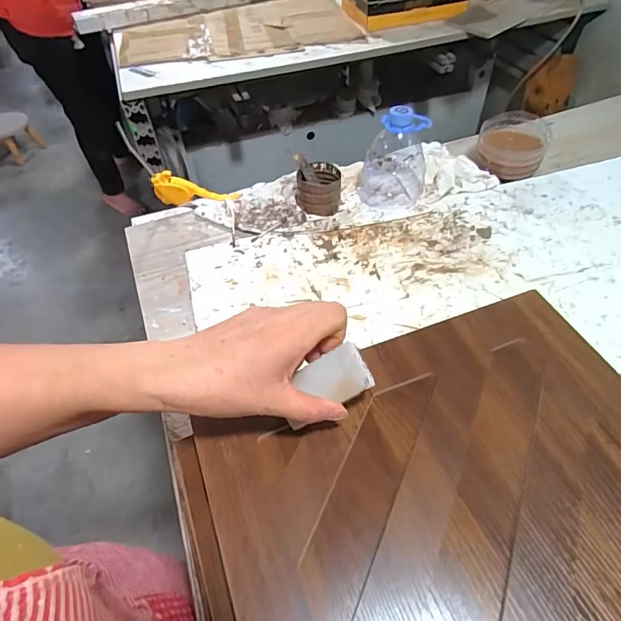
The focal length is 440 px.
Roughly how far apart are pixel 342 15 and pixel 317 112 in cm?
41.8

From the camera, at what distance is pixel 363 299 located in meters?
0.55

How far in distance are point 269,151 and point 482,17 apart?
781mm

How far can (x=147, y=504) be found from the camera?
1297mm

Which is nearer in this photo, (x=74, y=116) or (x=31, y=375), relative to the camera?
(x=31, y=375)

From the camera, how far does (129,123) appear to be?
114.5 cm

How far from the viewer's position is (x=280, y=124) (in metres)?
1.62

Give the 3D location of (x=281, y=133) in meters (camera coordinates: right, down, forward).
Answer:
(-0.105, -0.648, 1.619)

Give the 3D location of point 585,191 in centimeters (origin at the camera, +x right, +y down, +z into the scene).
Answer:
(41.6, -18.0, 67.0)

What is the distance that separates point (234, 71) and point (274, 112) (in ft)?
1.44

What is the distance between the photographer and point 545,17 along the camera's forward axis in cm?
124.5

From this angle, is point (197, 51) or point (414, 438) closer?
point (414, 438)

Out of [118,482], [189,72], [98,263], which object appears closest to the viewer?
[189,72]

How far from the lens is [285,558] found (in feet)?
0.93

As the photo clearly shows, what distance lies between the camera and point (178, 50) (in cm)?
120.1

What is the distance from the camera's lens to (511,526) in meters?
0.29

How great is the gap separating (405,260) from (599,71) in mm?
1278

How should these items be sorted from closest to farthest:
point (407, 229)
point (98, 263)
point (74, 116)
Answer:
1. point (407, 229)
2. point (74, 116)
3. point (98, 263)

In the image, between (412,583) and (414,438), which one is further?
(414,438)

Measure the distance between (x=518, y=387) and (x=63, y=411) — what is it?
0.33m

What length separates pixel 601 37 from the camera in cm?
134.0

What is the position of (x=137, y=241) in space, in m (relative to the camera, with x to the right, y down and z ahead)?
(-0.252, -0.101, 0.646)

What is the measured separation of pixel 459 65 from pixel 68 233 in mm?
1992
